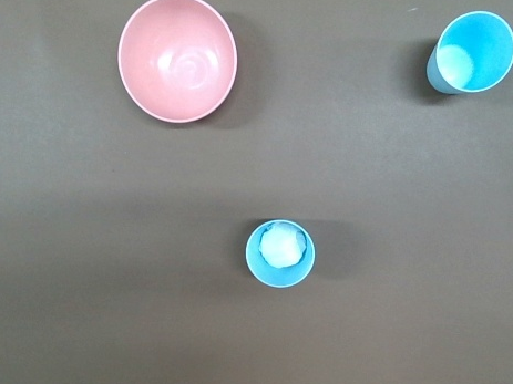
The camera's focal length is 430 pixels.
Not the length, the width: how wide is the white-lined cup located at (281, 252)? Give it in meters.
0.081 m.
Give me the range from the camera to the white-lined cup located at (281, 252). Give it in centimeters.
52.8 cm.
